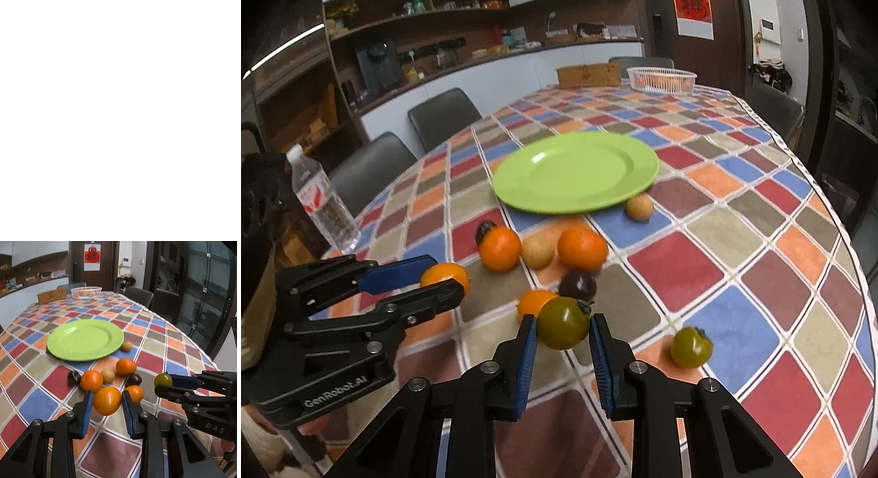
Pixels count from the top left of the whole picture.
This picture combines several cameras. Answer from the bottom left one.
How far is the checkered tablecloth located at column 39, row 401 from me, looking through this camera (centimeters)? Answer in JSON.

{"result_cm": 15.9}

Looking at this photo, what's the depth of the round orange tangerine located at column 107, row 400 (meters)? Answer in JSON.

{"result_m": 0.111}

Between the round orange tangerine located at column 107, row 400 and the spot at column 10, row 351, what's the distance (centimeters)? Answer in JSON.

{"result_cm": 38.5}

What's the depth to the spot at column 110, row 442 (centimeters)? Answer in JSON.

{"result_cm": 13.2}

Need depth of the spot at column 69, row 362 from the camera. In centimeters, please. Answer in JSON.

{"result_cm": 24.2}

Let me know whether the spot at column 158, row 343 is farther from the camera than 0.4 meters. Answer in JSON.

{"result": false}

